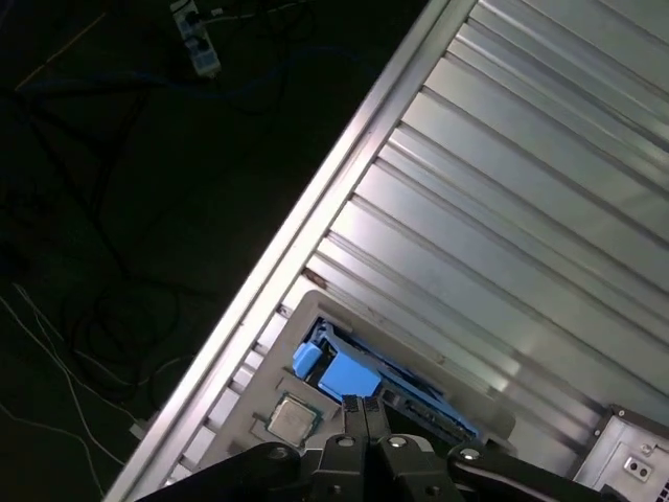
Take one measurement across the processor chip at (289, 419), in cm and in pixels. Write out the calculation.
True size ≈ 3.6 cm
Opposite edges: (274, 410), (310, 432)
Apparent size = √((310 - 274)² + (432 - 410)²) = 42 px
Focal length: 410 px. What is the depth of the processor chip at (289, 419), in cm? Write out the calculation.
Distance from the camera = focal length · true size / apparent size = 410 · 3.6 / 42 = 35.1 cm
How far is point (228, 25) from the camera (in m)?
1.227
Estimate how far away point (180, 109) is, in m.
1.215
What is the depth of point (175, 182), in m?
1.208
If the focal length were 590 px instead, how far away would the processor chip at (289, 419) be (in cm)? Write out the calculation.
Distance from the camera = focal length · true size / apparent size = 590 · 3.6 / 42 = 50.6 cm
